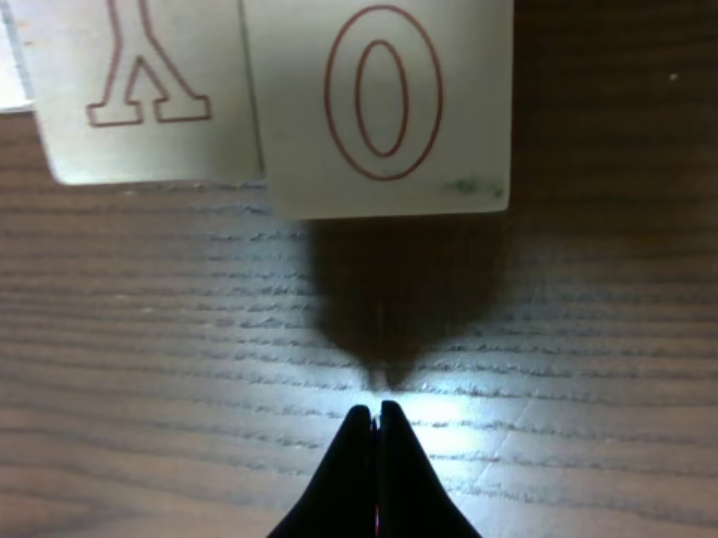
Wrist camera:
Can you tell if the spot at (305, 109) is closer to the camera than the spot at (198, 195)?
yep
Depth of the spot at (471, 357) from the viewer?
99 millimeters
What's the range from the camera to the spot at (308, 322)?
102 millimeters
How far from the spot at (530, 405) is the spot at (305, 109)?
78 millimeters
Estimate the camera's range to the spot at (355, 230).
93 millimeters
